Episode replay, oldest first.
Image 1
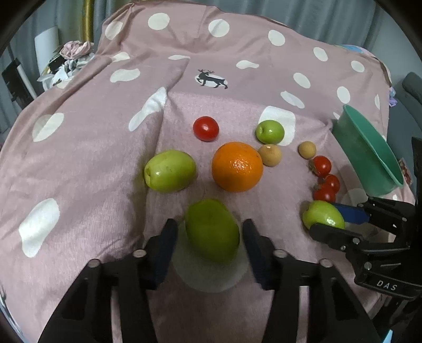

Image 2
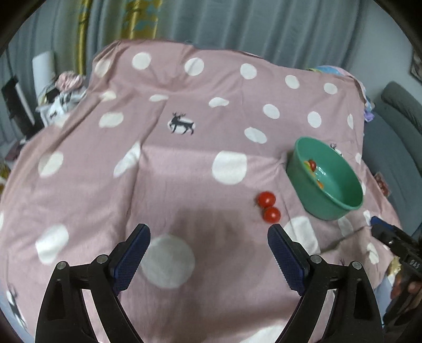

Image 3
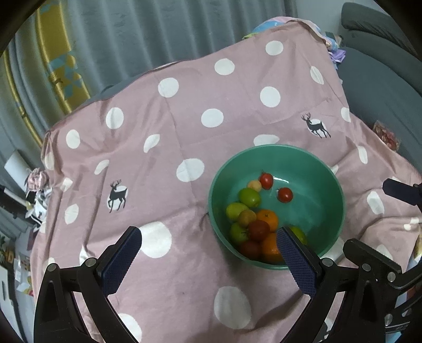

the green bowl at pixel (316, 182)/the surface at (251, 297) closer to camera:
surface at (251, 297)
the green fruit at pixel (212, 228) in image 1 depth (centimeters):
10.1
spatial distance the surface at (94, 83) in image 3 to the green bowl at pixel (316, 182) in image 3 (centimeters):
104.2
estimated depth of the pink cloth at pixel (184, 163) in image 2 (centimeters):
27.8
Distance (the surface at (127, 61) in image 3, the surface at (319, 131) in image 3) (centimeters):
93.5
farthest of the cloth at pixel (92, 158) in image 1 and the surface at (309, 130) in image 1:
surface at (309, 130) in image 1
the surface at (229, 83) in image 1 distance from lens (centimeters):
29.5
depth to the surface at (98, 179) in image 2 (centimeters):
23.2
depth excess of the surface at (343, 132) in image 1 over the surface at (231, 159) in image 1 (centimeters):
6.9
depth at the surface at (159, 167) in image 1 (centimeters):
12.1
